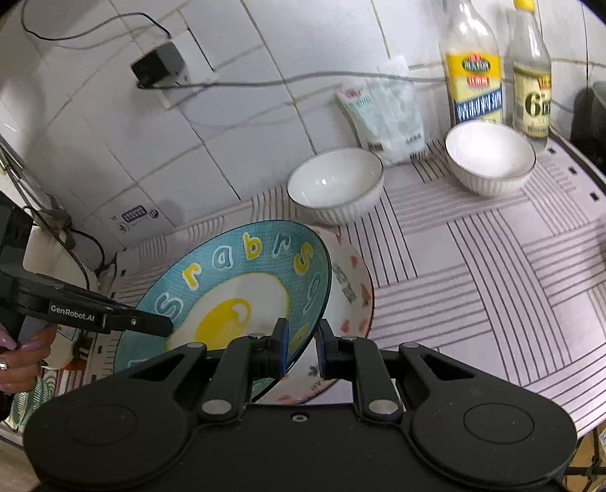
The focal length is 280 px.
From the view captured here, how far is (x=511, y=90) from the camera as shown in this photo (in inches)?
10.45

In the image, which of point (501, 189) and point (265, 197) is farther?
point (265, 197)

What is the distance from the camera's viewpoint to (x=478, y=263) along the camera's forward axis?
23.9cm

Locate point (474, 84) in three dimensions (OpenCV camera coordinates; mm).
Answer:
(209, -213, 238)

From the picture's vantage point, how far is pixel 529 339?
17.5 cm

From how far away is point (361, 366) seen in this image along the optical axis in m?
0.075

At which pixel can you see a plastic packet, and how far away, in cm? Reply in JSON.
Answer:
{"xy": [390, 117], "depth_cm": 30.4}

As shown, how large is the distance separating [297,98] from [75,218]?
0.484 metres

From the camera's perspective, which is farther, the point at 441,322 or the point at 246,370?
the point at 441,322

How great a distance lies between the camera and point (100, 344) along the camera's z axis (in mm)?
374

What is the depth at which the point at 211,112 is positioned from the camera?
33.2cm

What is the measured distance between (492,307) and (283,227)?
0.197 metres

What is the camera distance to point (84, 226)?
1.489 feet

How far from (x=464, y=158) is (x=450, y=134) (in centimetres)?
3.4

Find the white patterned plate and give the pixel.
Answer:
[352, 287]

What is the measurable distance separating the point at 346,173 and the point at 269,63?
0.174 metres

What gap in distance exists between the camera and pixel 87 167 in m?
0.361

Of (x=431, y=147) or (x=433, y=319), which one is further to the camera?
(x=431, y=147)

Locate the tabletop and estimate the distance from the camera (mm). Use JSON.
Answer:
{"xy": [492, 273], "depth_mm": 226}

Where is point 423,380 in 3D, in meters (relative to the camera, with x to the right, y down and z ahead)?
(0.033, 0.032, 0.065)
